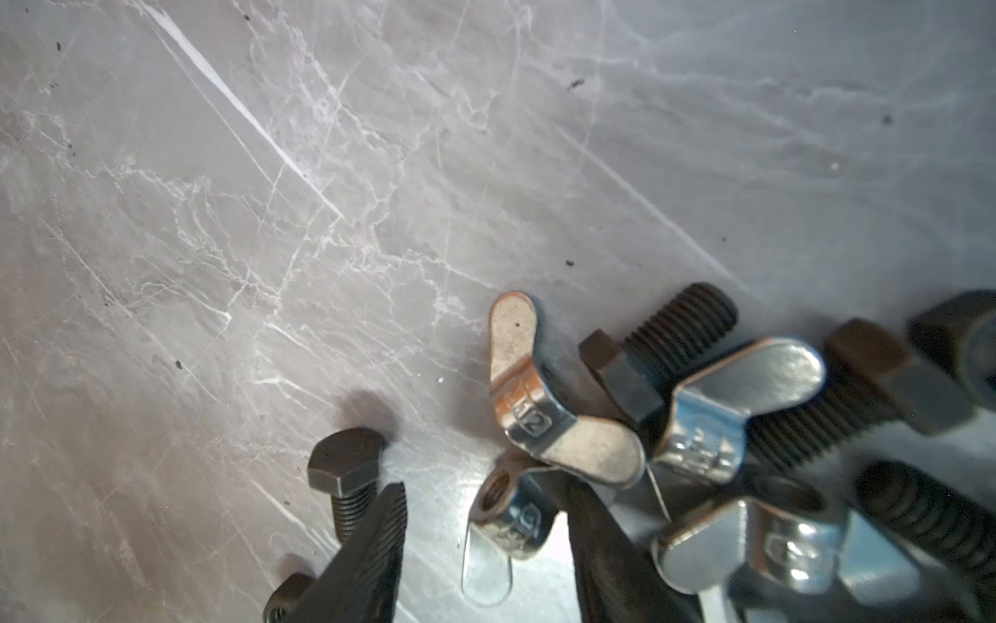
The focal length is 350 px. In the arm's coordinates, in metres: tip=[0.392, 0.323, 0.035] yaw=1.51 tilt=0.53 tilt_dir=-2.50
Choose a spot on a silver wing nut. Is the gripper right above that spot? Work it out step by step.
Silver wing nut: pixel (503, 520)
Where the gripper would land: (487, 495)
Error right in the image ≈ 0.005 m
Error up in the image ≈ -0.005 m
Image right, in the arm's axes = (cos(yaw), sin(yaw)) = (cos(1.51), sin(1.51)) = (0.061, 0.998)
Image up, in the arm's axes = (-sin(yaw), cos(yaw)) = (-0.998, 0.061)
Move = error right × image right + error up × image up = 0.005 × (0.061, 0.998) + (-0.005) × (-0.998, 0.061) = (0.005, 0.005) m
Goal = tip + move = (0.392, 0.323) + (0.005, 0.005) = (0.397, 0.328) m
Distance to move = √(0.005² + 0.005²) = 0.007 m
Lined up (within 0.02 m)? 0.007 < 0.02, so yes
